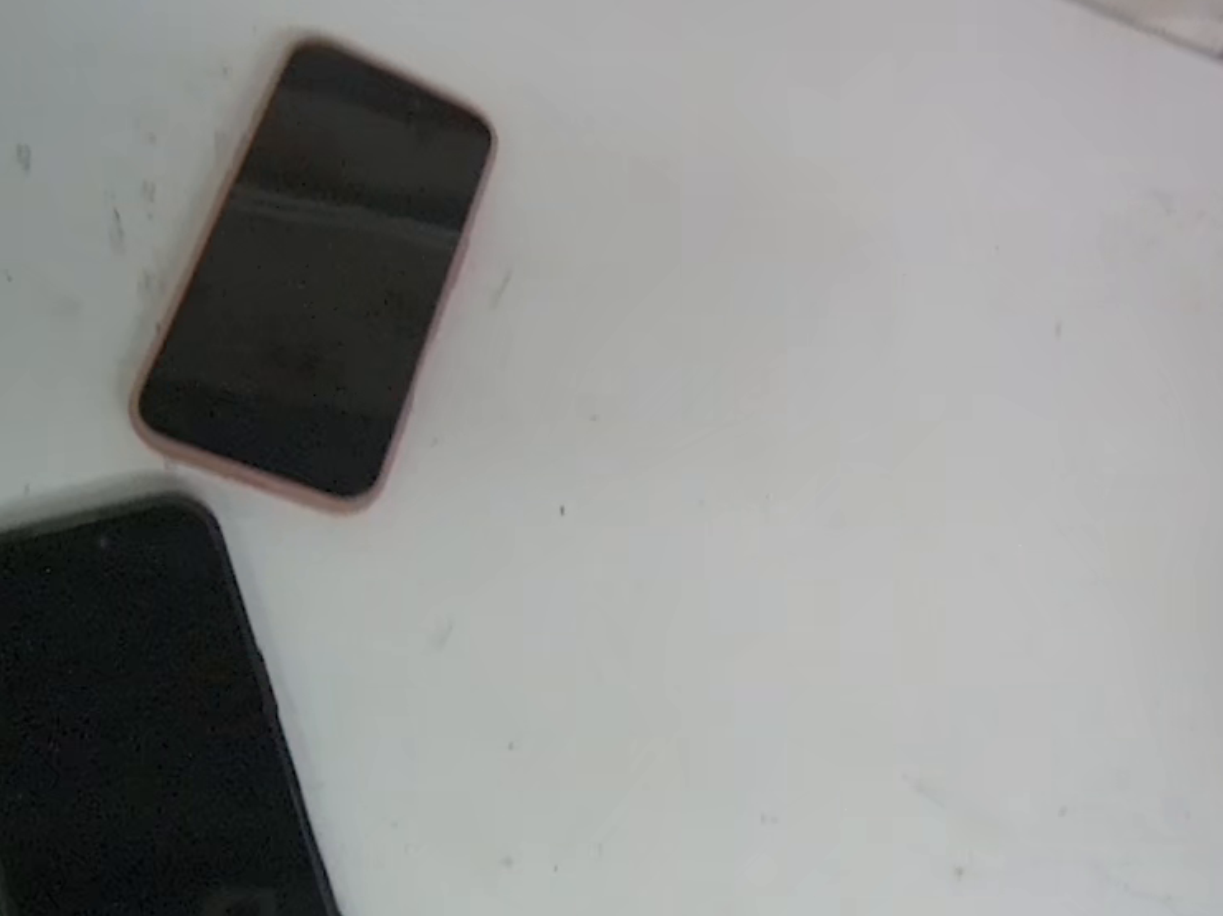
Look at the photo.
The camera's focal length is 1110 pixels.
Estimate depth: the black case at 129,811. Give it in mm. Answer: 297 millimetres
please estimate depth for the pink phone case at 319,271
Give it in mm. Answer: 358 millimetres
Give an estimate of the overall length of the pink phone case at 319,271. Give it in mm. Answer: 144 millimetres
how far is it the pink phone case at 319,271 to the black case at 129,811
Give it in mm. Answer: 164 millimetres
